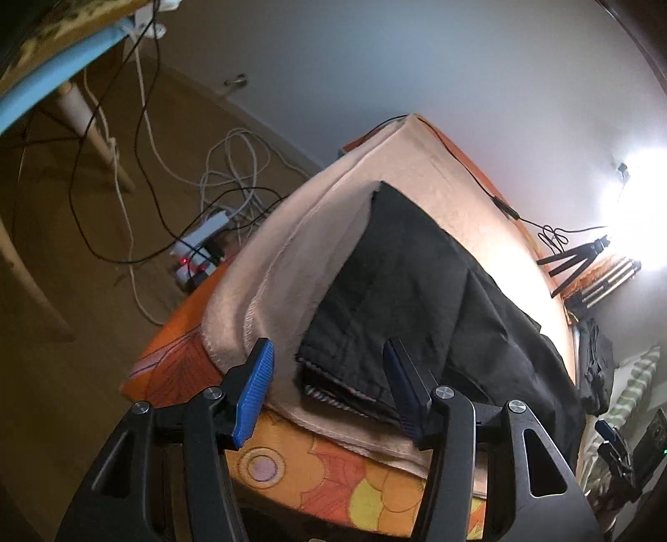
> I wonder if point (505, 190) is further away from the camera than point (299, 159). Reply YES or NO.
NO.
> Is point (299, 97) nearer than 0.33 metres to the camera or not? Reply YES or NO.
NO.
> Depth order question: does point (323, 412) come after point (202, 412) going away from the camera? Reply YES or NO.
YES.
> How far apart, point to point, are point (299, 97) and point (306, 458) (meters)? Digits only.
0.703
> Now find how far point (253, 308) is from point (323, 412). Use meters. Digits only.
0.061
